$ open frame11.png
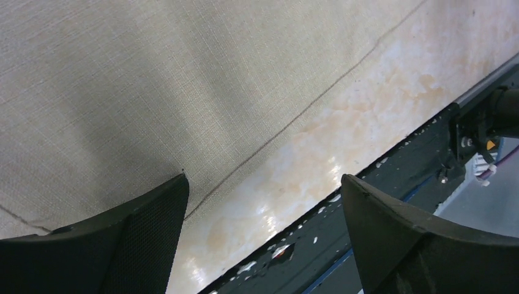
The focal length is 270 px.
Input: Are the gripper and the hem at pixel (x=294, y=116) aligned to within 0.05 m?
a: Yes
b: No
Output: a
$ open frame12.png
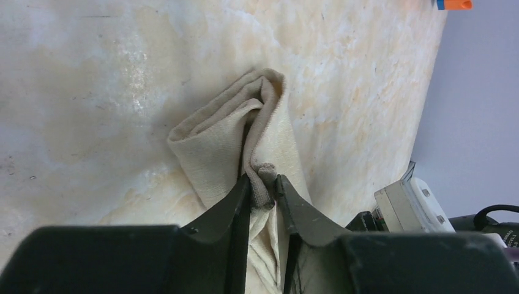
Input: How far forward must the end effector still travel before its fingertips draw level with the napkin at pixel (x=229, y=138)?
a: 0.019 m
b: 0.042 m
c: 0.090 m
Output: a
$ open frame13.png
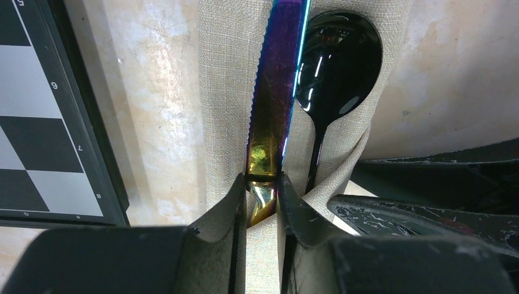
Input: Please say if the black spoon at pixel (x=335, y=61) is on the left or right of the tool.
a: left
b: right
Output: b
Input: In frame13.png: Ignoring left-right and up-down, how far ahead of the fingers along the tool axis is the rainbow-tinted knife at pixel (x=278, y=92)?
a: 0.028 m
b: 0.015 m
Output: b
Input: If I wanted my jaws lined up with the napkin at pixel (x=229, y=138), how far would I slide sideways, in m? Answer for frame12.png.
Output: 0.019 m to the left
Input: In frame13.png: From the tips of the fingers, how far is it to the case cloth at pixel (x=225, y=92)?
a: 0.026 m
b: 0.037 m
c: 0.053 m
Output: c
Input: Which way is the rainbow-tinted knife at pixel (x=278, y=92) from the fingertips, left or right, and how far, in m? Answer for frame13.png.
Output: 0.007 m to the right
